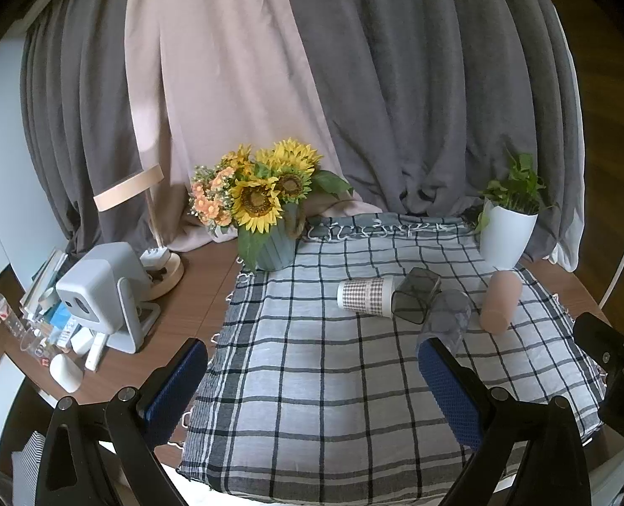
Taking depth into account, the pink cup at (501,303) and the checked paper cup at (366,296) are 23.9 centimetres apart.
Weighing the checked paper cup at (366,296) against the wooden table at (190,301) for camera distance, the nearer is the checked paper cup.
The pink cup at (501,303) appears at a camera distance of 34.0 centimetres.
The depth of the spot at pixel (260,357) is 38.2 centimetres.
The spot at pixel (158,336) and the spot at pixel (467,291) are 63.7 centimetres apart.
